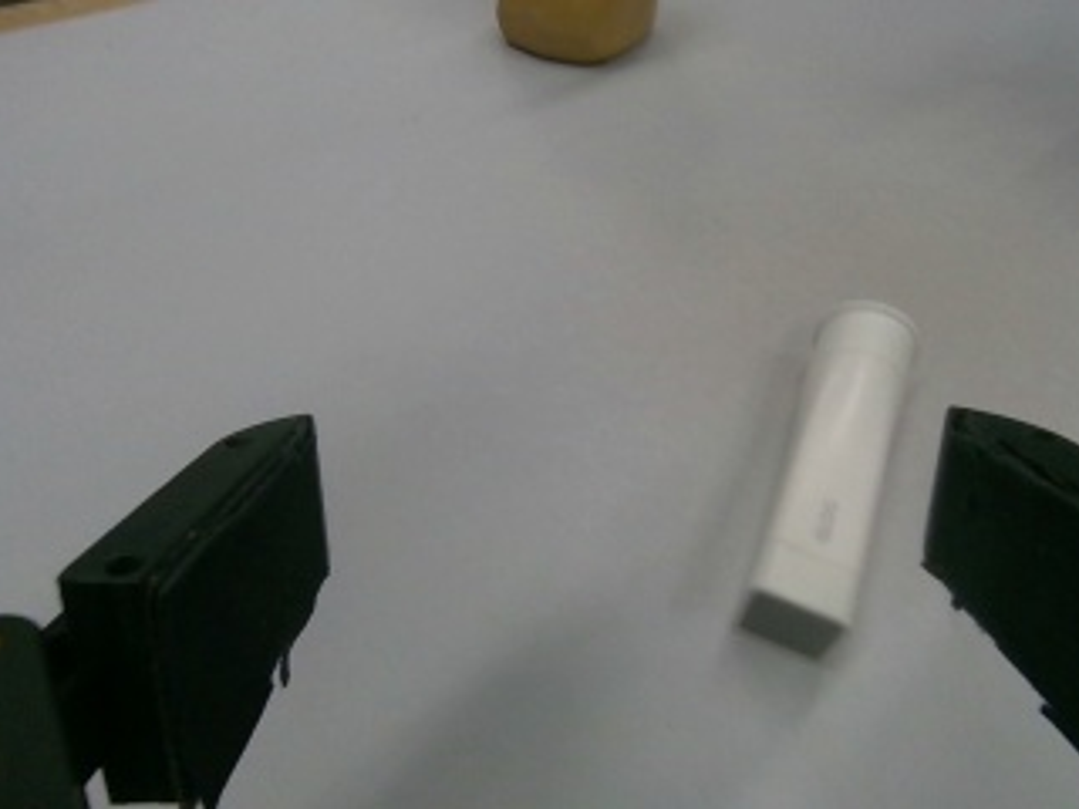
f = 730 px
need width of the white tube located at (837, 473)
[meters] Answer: Roughly 0.020 meters
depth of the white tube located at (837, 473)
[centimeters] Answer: Roughly 15.6 centimeters
